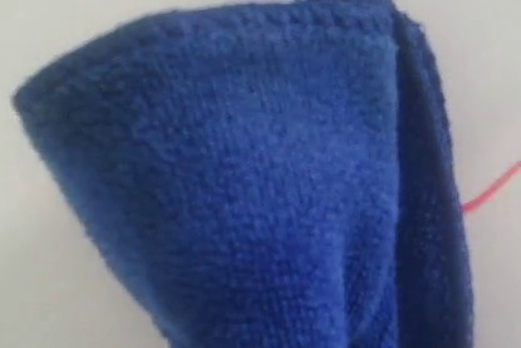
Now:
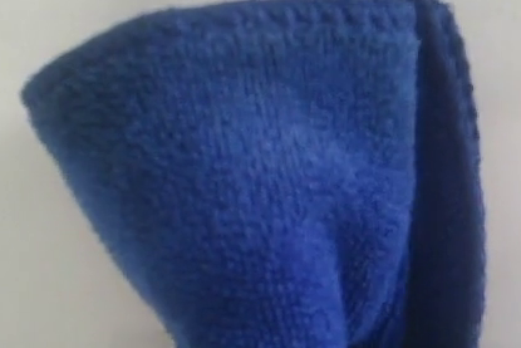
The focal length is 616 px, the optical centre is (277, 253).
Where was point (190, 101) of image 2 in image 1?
moved
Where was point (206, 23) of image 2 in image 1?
moved
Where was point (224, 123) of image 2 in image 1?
moved
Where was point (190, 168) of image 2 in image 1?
moved
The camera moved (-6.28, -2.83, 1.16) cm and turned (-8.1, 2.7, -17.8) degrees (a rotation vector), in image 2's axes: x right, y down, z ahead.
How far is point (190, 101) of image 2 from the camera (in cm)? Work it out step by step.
Match in image 1: it moved, so can't triangulate
Depth by eye: about 8.9 cm
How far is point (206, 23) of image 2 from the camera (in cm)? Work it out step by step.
Match in image 1: it moved, so can't triangulate
Depth by eye: about 8.8 cm
